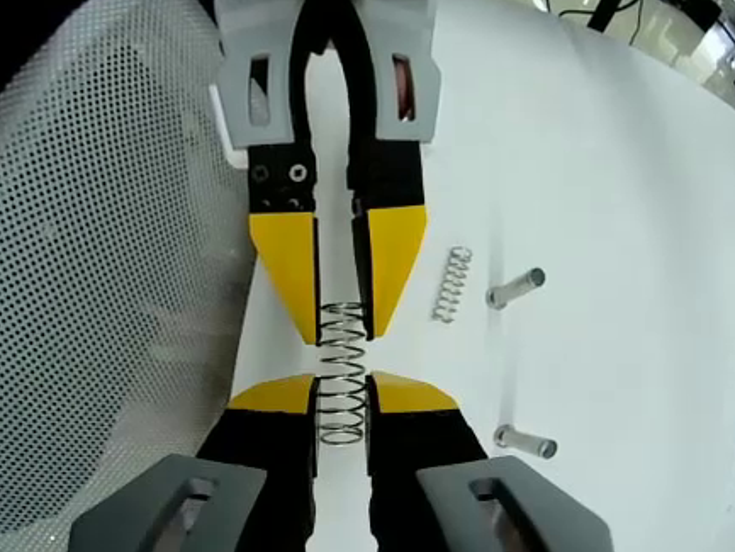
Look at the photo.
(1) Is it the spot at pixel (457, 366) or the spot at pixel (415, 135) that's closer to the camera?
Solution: the spot at pixel (415, 135)
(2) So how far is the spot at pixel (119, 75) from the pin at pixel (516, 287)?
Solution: 0.258 metres
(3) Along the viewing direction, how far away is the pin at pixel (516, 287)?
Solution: 0.207 metres
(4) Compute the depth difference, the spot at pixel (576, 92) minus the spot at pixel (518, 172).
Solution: 0.043 metres
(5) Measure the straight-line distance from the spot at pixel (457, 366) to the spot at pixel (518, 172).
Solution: 0.168 metres
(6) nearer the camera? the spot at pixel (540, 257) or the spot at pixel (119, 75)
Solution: the spot at pixel (119, 75)
